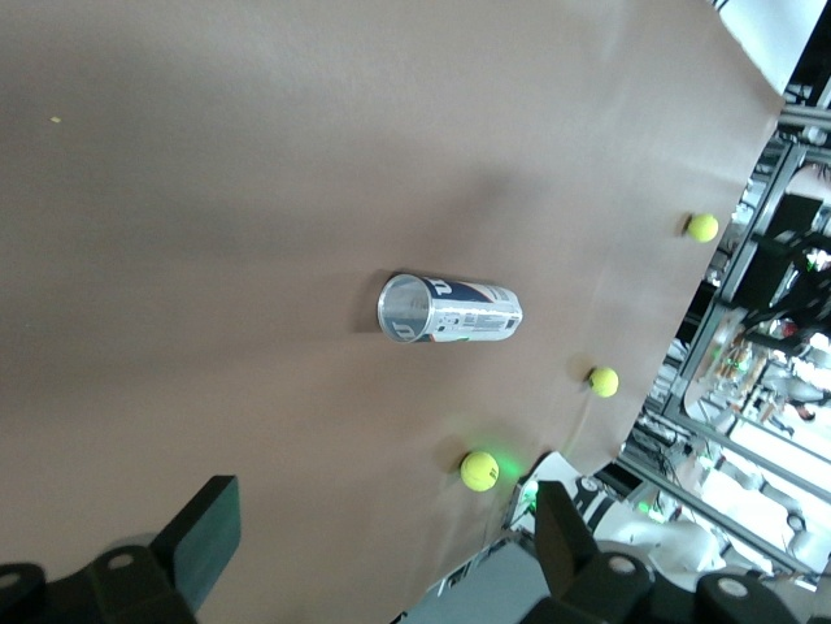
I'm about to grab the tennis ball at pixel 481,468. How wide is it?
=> 2.5 inches
